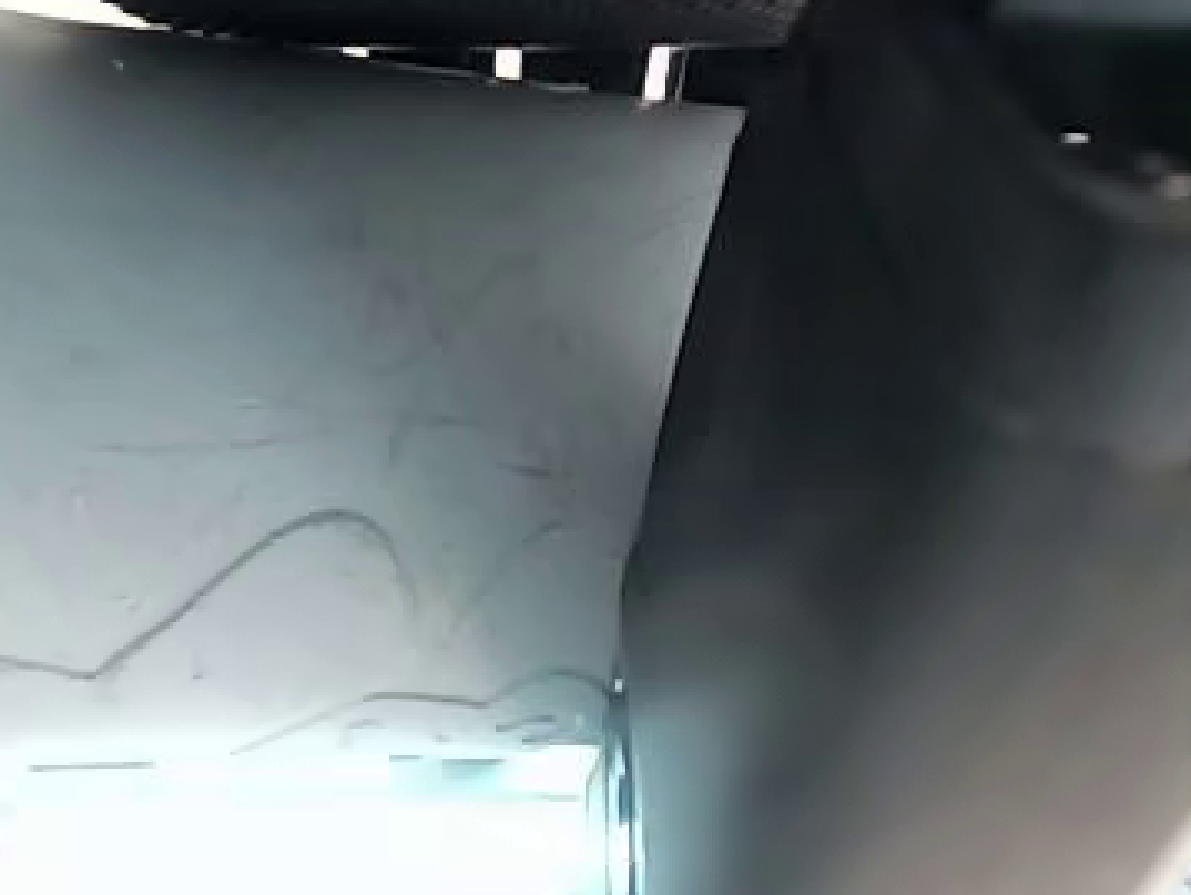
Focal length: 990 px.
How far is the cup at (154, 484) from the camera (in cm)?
8.3
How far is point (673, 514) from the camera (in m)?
0.072
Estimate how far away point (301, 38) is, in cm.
8.8
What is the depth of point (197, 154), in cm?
8.2
